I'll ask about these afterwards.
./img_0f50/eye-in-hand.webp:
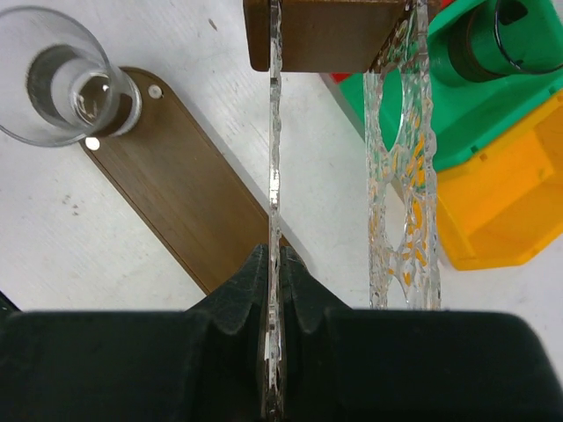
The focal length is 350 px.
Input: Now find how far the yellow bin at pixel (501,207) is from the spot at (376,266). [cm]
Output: 32.1 cm
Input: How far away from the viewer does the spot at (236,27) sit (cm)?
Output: 34.5 cm
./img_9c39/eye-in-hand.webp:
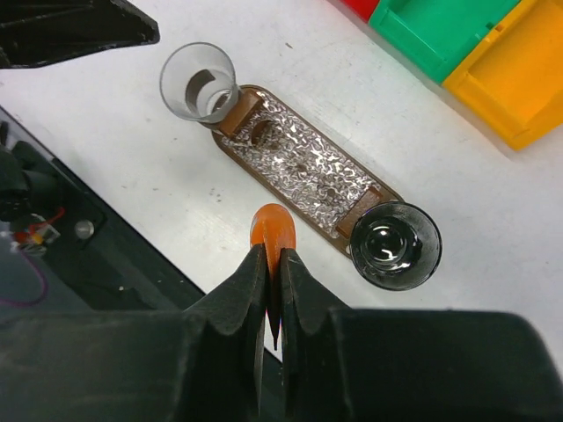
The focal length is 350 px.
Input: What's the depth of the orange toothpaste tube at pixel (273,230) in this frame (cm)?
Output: 15.5 cm
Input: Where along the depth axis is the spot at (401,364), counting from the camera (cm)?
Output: 3.0 cm
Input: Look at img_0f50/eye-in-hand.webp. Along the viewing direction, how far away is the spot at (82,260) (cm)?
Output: 36.4 cm
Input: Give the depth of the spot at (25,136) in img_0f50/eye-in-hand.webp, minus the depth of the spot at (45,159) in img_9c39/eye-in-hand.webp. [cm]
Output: -32.4 cm
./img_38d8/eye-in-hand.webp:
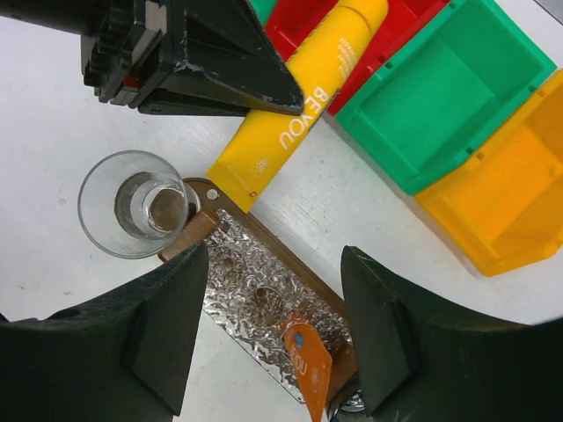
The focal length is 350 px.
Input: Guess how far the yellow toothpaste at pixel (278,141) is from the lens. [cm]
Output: 18.2 cm
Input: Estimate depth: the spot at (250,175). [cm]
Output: 18.3 cm
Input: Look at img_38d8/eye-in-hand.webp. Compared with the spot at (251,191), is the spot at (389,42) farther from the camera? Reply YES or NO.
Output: YES
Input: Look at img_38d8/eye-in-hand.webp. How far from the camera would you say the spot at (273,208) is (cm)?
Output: 40.0 cm
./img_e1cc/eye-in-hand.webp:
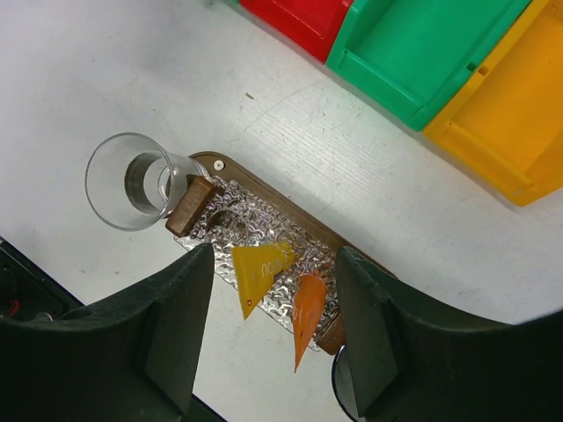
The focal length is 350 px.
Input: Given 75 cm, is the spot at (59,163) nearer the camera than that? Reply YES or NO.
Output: YES
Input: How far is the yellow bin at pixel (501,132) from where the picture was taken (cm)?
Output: 35.3 cm
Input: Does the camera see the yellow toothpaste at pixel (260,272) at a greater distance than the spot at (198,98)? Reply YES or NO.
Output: NO
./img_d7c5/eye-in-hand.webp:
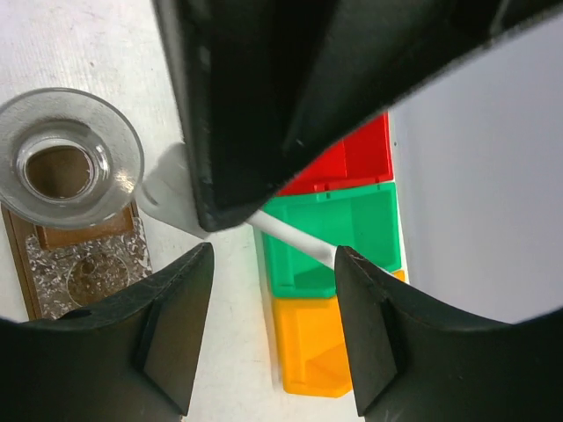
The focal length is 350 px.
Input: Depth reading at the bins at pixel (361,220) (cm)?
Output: 51.0 cm
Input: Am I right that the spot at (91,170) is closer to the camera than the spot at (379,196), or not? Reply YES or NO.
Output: YES
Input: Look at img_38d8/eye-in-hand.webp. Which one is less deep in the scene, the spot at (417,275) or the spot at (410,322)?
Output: The spot at (410,322)
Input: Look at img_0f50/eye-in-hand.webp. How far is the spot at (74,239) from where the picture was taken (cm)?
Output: 36.0 cm
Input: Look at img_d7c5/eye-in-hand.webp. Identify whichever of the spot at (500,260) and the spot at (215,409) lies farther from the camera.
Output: The spot at (500,260)
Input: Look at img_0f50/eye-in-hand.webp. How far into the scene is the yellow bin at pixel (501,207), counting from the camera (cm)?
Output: 40.2 cm
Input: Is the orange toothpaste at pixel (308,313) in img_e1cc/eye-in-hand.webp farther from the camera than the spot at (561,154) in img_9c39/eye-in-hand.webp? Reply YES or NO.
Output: NO
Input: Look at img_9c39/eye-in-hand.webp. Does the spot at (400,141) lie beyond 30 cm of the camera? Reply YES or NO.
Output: YES
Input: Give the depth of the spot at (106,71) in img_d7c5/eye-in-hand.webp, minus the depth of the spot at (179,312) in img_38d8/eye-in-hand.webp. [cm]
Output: 22.7 cm
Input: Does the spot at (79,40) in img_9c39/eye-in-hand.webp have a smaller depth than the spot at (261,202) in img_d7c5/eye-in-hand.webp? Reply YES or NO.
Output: NO
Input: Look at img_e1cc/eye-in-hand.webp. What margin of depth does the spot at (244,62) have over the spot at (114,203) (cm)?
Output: 9.2 cm
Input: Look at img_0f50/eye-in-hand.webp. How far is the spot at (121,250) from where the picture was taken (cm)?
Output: 36.7 cm
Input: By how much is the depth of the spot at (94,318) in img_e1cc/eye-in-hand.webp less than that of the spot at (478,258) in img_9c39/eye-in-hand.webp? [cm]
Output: 36.0 cm
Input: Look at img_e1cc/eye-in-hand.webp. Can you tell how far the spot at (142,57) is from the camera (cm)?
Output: 43.3 cm
